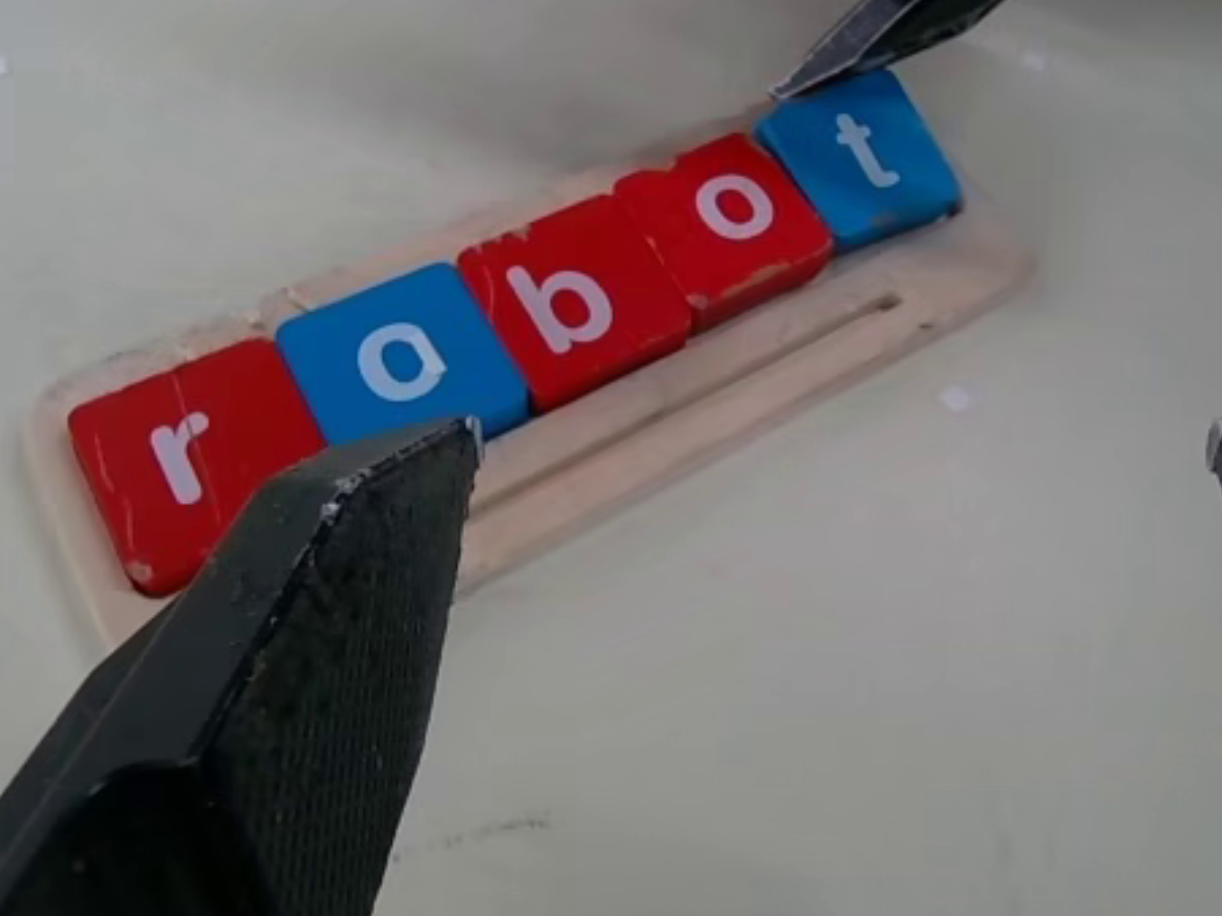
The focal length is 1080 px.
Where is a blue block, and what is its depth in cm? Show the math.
Location: (854, 144)
Endpoints: (818, 92), (902, 228)
Size in the image = √((902 − 818)² + (228 − 92)²) = 160 px
Physical size ≈ 3.3 cm
Distance = focal length × physical size ÷ size in the image = 1080 × 3.3 ÷ 160 = 22.3 cm
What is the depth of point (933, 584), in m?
0.176
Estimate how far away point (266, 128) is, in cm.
19.5
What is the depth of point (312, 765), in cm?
6.8
